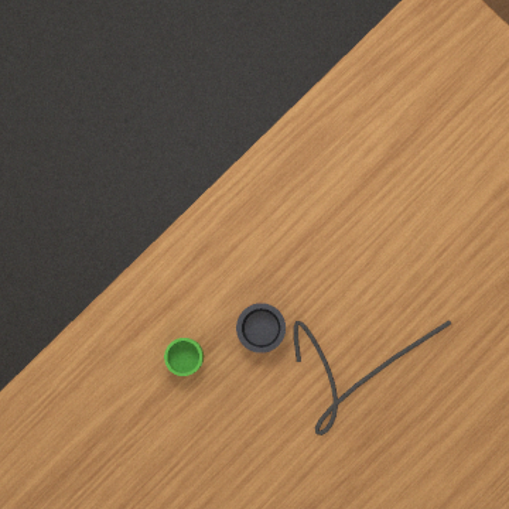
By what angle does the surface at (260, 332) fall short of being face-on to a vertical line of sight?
0°
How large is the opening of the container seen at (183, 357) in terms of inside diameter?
0.03 m
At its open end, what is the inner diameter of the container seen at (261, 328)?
0.04 m
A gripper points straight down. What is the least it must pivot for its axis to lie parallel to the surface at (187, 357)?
90°
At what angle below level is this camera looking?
84°
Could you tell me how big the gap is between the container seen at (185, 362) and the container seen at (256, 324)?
0.04 m
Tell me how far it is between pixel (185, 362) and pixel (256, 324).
0.07 m
